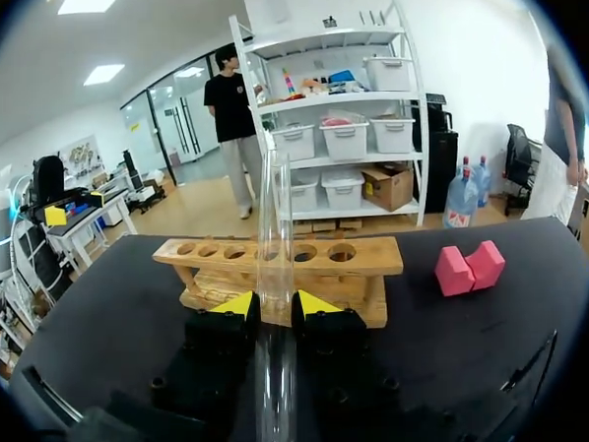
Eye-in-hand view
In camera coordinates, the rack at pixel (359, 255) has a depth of 15 cm.
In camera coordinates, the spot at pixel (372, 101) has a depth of 145 cm.
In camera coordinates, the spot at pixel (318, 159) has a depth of 134 cm.
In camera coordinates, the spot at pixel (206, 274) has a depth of 26 cm.
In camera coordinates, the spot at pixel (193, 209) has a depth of 261 cm.
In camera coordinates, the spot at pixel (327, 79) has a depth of 132 cm.
